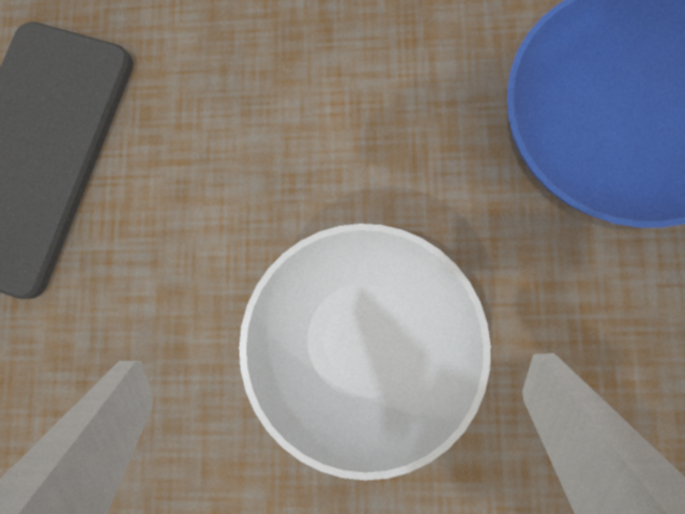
**What's the range from the camera to the phone near (50,142)?**
23.2cm.

**How far is the bowl near (365,351) from where the picture was taken?**
21.1cm.

**I'm checking: the spot at (381,96) further than 60cm from the camera? Answer yes or no.**
No.

**please estimate depth for the spot at (8,265)**
22.5cm.

**Report the depth value at the spot at (482,483).**
20.4cm.

**What's the range from the camera to the spot at (645,365)?**
20.5cm.

